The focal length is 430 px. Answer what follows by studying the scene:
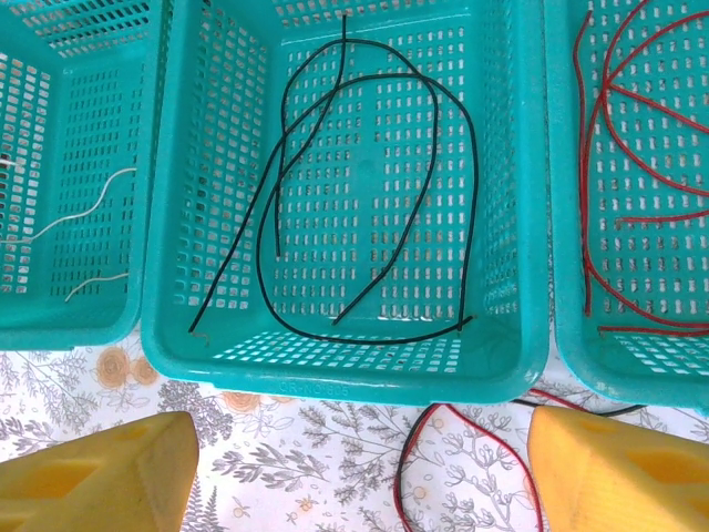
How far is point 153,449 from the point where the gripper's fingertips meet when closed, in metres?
0.041

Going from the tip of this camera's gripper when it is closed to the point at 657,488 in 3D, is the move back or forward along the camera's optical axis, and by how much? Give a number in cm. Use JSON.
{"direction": "back", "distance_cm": 3.3}

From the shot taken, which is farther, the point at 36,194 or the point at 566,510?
the point at 36,194

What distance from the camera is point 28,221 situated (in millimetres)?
463

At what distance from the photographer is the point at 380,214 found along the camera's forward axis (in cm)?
37.0

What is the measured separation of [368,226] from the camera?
0.372 m

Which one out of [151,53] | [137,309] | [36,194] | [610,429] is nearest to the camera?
[610,429]

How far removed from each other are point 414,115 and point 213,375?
0.264m

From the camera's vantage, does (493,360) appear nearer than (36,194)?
Yes

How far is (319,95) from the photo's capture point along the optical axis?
0.402m

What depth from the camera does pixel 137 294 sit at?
0.996ft

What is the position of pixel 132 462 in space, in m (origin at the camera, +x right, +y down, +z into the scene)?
(-0.037, 0.032, 0.070)

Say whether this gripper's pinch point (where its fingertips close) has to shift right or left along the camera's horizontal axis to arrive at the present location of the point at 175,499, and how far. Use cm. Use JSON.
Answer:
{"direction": "left", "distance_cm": 3.7}

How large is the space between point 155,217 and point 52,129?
0.965ft

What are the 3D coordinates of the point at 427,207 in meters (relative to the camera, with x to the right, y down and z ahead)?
(0.058, -0.048, 0.361)

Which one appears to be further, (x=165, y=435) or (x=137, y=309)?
(x=137, y=309)

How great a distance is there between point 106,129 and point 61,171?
7.2cm

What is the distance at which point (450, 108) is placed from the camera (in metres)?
0.367

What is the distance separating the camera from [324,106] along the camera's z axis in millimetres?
401

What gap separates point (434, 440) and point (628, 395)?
0.161 metres

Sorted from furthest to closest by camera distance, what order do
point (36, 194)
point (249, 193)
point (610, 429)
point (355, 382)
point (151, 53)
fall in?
point (36, 194), point (249, 193), point (151, 53), point (355, 382), point (610, 429)

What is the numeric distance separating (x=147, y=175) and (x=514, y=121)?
10.06 inches

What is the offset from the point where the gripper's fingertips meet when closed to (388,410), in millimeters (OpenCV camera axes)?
(23, 81, 255)

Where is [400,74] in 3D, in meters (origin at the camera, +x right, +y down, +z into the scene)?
(0.038, -0.168, 0.379)

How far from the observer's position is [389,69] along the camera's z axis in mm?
388

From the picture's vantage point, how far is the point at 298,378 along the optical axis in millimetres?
261

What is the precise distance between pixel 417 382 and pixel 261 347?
0.432 feet
